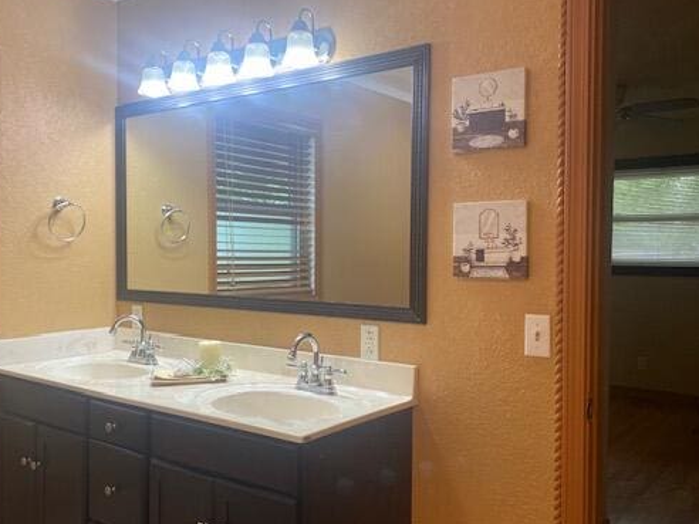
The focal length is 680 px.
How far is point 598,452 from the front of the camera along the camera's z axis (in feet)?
6.75

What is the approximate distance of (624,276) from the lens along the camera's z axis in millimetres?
6139

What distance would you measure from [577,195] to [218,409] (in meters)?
1.24

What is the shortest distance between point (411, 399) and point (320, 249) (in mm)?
642

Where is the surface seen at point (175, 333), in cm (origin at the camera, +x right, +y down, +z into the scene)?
(-75, 31, 290)

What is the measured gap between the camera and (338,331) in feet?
7.77

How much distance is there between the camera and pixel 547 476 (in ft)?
6.36

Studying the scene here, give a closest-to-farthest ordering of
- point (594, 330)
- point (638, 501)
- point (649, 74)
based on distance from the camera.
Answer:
1. point (594, 330)
2. point (638, 501)
3. point (649, 74)

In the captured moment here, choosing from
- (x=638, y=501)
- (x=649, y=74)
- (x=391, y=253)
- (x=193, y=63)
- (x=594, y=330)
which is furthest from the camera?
(x=649, y=74)

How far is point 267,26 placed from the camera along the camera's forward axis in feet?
8.39

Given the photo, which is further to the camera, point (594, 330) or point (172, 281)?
point (172, 281)

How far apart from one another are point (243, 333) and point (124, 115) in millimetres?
1192

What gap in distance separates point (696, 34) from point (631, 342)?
10.3ft

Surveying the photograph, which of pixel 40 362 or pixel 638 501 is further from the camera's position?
pixel 638 501

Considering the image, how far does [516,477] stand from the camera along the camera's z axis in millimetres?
1985

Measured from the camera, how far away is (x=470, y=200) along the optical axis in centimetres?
208

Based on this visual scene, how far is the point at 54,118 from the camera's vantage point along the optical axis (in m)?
2.86

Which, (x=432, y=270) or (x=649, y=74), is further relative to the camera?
(x=649, y=74)

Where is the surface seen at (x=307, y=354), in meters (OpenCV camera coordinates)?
(-0.15, 0.33, 2.44)

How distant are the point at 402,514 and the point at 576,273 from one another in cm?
91

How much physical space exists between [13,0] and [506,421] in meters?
2.48

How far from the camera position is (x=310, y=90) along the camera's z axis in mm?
2453

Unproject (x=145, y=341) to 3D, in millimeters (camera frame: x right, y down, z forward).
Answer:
(-866, 338, 2850)
